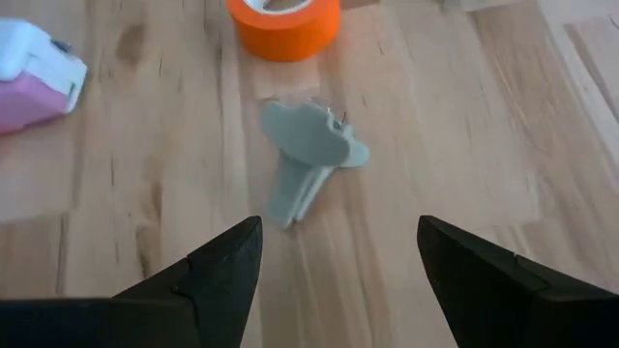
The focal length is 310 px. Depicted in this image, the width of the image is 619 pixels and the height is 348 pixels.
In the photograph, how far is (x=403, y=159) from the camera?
0.152 meters

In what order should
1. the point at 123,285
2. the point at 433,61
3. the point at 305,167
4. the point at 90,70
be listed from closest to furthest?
the point at 305,167 < the point at 123,285 < the point at 433,61 < the point at 90,70

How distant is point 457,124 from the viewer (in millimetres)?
155

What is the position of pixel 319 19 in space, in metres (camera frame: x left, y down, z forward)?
(-0.003, -0.080, 0.160)

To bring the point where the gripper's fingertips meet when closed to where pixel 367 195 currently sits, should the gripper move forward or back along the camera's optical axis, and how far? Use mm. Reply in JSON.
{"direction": "forward", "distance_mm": 38}

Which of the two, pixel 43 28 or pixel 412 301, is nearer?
pixel 412 301

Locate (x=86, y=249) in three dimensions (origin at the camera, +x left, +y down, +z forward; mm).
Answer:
(112, 37, 152)

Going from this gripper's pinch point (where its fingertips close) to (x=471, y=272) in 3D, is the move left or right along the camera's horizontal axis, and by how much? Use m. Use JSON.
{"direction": "right", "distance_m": 0.028}

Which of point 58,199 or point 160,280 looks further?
point 58,199

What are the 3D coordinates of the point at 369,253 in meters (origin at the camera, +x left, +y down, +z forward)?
(-0.025, 0.035, 0.138)

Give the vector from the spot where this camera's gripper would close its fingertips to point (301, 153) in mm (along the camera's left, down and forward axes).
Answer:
(15, -26, 5)

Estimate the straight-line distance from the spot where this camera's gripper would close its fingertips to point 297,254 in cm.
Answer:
4.1

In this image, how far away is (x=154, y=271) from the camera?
0.145 meters

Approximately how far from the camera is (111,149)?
0.170m

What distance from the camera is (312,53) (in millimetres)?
176

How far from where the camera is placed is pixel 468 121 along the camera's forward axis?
0.509ft

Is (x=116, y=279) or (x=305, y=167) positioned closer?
(x=305, y=167)

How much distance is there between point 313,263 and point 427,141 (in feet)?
0.265

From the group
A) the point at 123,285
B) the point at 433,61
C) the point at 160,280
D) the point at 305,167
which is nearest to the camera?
the point at 160,280

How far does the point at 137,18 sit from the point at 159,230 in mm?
146

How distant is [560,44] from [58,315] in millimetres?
223

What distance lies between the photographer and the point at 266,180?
0.155 m

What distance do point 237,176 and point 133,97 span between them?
85 mm

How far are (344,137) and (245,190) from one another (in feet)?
0.223

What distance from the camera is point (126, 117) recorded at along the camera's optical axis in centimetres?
17.7

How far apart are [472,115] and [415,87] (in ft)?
0.105

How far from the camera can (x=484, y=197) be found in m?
0.142
